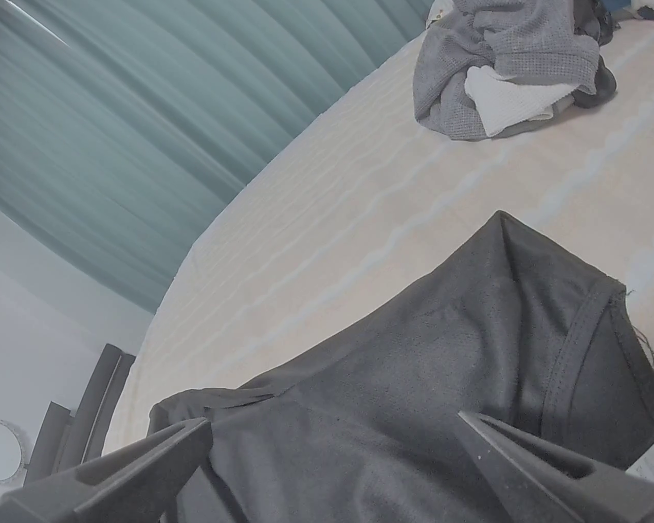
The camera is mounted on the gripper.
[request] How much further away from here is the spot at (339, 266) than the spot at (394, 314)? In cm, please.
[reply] 10.5 cm more distance.
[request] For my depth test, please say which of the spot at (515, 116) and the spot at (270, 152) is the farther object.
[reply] the spot at (270, 152)
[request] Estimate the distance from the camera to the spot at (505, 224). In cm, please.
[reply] Roughly 14.0 cm.
